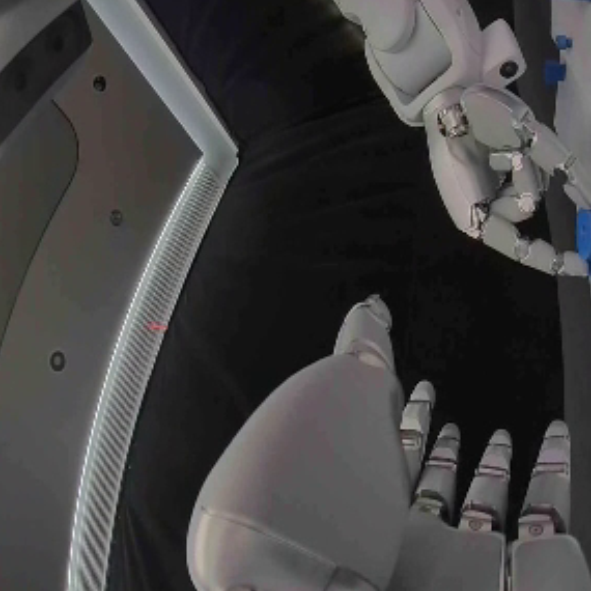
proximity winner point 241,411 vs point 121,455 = point 241,411
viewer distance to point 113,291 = 1151 millimeters
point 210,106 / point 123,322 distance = 1065 millimeters
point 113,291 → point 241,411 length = 825 millimeters
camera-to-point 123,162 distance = 1181 millimeters
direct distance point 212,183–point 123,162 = 538 millimeters
